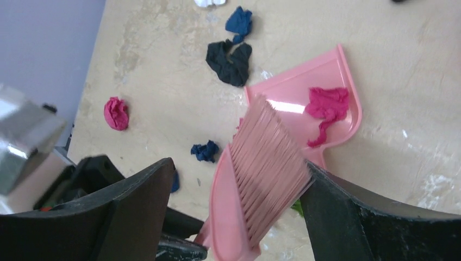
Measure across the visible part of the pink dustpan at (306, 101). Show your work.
Physical size ≈ 12.1 cm
Edge pixels: (292, 69), (328, 147)
Size in the image = sqrt((328 - 292)^2 + (147 - 69)^2) = 86 px
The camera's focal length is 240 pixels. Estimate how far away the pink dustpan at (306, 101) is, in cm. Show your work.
Distance from the camera = focal length * physical size / size in the image = 240 * 12.1 / 86 = 33.8 cm
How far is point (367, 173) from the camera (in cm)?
28.4
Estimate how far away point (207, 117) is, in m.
0.408
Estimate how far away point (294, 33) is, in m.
0.339
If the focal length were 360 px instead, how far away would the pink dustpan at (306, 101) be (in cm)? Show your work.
Distance from the camera = focal length * physical size / size in the image = 360 * 12.1 / 86 = 50.7 cm
